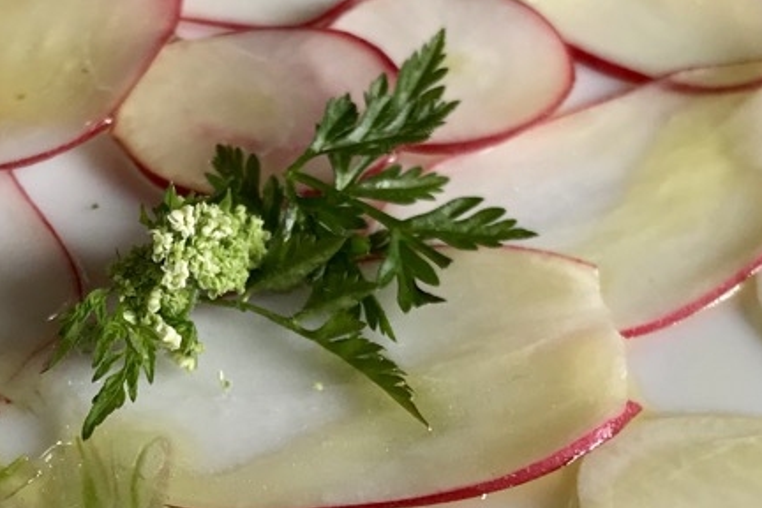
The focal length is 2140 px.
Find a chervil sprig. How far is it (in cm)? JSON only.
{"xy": [295, 246], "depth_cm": 19.1}
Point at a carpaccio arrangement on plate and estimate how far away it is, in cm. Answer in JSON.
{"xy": [221, 311], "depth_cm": 19.5}
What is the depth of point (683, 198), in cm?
20.7
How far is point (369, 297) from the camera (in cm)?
18.9
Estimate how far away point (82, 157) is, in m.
0.22
